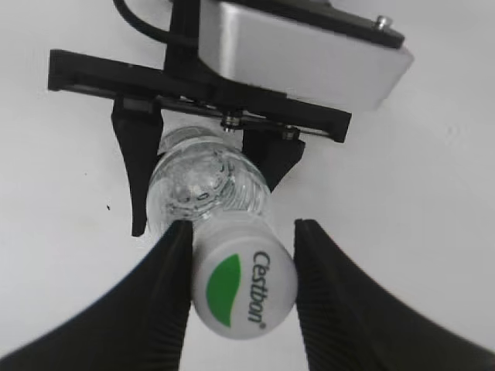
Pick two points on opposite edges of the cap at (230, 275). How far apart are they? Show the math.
Physical size ≈ 2.9 cm
Opposite edges: (192, 275), (296, 275)
Size in pixels = 296 - 192 = 104 px
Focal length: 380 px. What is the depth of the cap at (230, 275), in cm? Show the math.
Distance from the camera = focal length · physical size / size in pixels = 380 · 2.9 / 104 = 10.6 cm
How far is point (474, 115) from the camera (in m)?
0.301
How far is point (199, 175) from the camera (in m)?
0.164
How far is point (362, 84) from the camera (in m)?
0.122
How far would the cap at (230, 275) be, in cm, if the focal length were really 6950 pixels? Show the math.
Distance from the camera = focal length · physical size / size in pixels = 6950 · 2.9 / 104 = 193.8 cm
